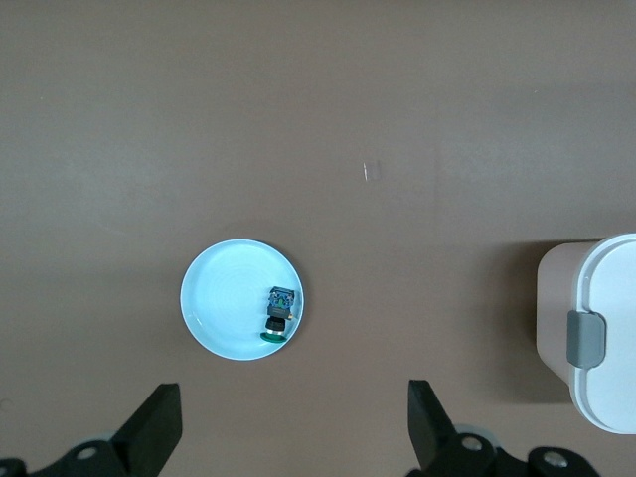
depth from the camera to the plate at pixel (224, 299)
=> 589 millimetres
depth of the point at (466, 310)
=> 588 millimetres
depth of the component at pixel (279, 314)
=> 563 millimetres
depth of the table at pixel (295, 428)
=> 609 millimetres
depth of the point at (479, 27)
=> 550 millimetres
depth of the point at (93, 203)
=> 582 millimetres
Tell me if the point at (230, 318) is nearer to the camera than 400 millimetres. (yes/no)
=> no
